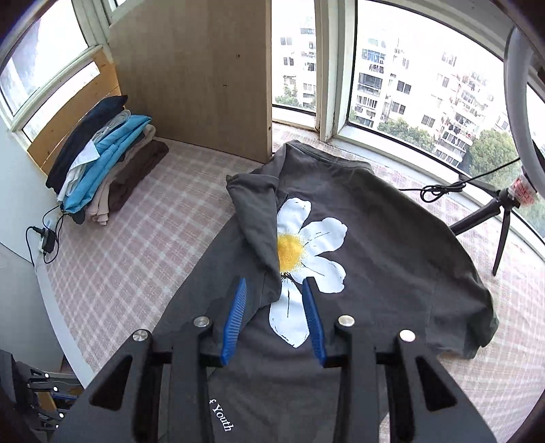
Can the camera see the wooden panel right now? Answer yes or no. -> Yes.
